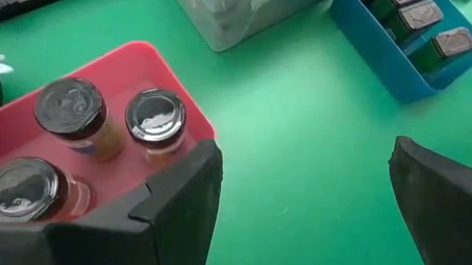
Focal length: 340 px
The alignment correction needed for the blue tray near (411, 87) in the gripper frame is 15.7cm to the right and 7.5cm down.
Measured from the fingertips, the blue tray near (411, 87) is 34.5cm away.
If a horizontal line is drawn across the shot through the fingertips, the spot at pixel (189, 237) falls below it.
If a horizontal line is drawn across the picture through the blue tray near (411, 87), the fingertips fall below it.
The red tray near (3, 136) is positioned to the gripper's left.
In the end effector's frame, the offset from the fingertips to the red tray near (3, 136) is 24.5cm to the left, 7.5cm down and 16.3cm forward.
